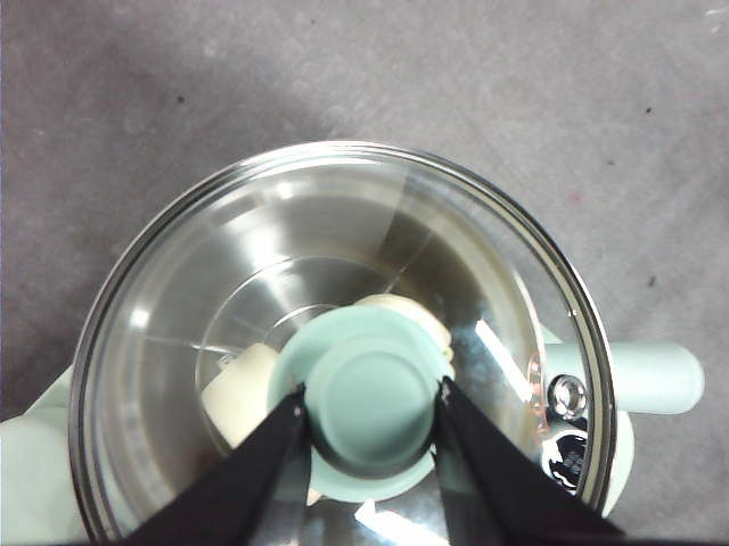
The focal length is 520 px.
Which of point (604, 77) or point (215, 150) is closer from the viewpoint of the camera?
point (215, 150)

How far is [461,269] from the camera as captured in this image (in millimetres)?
184

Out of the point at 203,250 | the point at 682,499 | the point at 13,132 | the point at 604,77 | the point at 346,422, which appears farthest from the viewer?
the point at 604,77

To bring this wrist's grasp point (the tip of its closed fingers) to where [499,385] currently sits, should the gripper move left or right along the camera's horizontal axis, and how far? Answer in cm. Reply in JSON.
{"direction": "right", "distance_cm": 4.1}

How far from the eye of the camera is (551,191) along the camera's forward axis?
35.6 centimetres

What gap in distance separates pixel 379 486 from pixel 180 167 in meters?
0.270

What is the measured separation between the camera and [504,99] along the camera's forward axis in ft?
1.185

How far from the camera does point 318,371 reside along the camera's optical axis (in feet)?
0.366

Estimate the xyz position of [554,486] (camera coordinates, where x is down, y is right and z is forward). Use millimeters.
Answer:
(31, 27, 76)

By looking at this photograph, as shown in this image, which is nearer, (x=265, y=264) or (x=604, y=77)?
(x=265, y=264)

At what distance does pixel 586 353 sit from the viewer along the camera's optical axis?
0.162 m

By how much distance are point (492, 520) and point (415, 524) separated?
4.85 inches

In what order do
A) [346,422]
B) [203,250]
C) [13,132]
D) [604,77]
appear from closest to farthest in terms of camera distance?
[346,422], [203,250], [13,132], [604,77]

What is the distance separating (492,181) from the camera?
0.352 metres

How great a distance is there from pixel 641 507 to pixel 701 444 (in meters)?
0.060

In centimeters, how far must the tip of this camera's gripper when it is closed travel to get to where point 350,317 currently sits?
2.0

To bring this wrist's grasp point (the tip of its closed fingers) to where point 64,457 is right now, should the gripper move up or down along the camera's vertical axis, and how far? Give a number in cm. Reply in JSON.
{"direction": "down", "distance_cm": 4.7}

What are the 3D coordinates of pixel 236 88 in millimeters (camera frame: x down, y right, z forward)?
(-121, -89, 339)

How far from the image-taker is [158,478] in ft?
0.526

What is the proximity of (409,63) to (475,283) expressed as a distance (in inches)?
9.03

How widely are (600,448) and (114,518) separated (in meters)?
0.141

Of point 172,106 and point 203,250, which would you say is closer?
point 203,250

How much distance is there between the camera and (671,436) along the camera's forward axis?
343mm

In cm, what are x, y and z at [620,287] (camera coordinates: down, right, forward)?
(0.9, 16.8, 35.3)

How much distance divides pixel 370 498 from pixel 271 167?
10.0 cm

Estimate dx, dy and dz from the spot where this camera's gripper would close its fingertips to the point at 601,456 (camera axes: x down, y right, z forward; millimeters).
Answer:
(25, 67, 30)

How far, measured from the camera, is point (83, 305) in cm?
30.9
